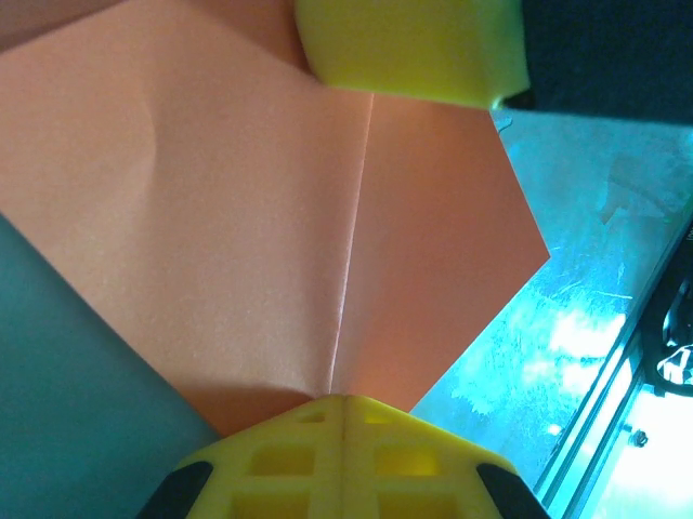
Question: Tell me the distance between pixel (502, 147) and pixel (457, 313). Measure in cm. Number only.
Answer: 4.8

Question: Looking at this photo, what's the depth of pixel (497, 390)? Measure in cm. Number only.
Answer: 14.1

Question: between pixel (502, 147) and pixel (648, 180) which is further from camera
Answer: pixel (648, 180)

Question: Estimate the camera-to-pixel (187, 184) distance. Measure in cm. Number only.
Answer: 6.5

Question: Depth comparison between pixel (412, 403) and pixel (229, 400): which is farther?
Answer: pixel (412, 403)

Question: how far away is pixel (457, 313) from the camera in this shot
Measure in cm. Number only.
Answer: 11.7

